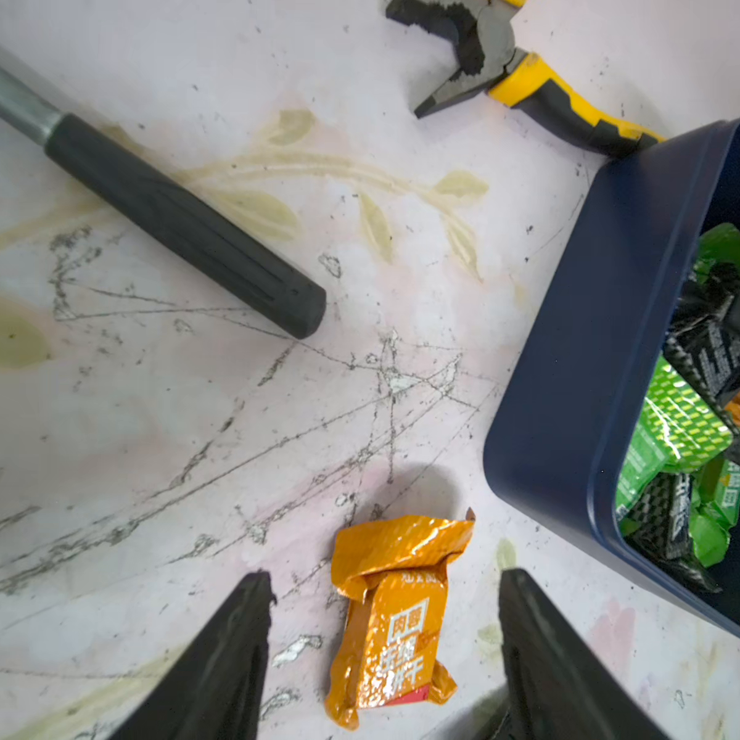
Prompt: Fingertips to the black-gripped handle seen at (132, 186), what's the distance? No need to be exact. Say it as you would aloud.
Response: eleven centimetres

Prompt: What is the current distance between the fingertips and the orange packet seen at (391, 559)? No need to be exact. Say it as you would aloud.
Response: five centimetres

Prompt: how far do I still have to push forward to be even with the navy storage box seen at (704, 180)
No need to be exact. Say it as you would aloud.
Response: twelve centimetres

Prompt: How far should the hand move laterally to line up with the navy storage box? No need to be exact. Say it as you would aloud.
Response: thirteen centimetres right

